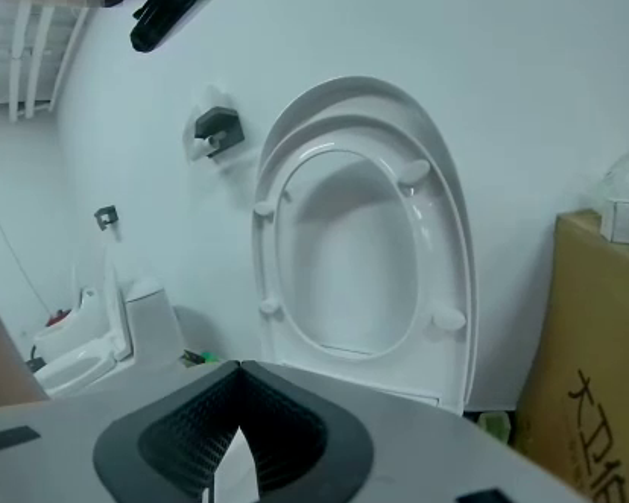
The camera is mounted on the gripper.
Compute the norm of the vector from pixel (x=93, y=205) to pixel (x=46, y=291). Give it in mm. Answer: around 1004 millimetres
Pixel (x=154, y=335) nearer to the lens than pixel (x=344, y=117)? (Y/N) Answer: N
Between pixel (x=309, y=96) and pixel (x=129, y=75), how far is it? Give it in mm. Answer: around 1047 millimetres
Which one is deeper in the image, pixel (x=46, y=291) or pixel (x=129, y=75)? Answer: pixel (x=46, y=291)
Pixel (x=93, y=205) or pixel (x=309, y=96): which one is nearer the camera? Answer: pixel (x=309, y=96)
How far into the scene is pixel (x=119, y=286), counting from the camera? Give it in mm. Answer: around 637 millimetres
